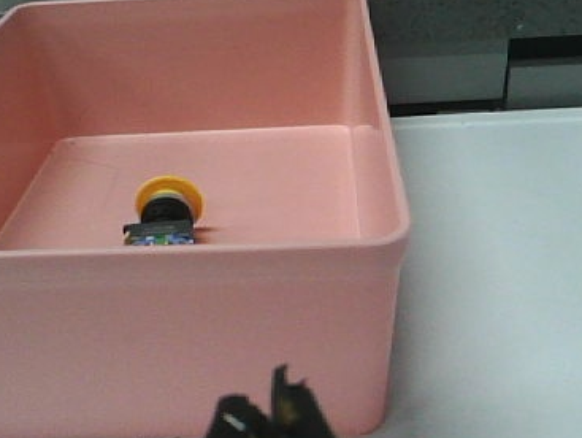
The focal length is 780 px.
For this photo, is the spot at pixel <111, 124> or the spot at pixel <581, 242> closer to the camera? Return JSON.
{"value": "spot at pixel <581, 242>"}

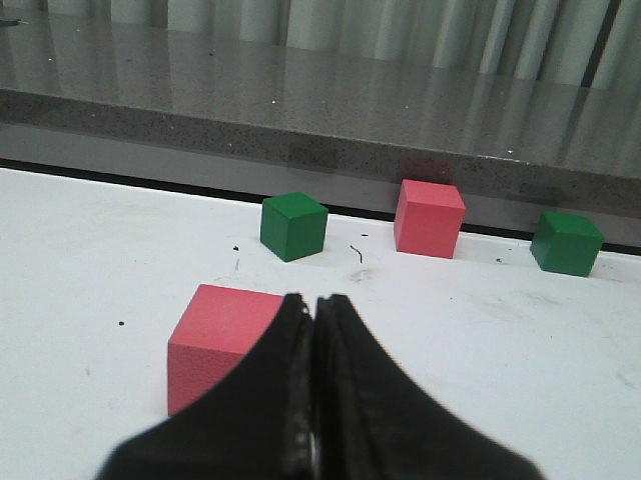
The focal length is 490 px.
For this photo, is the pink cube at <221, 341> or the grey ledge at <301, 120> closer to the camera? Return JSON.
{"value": "pink cube"}

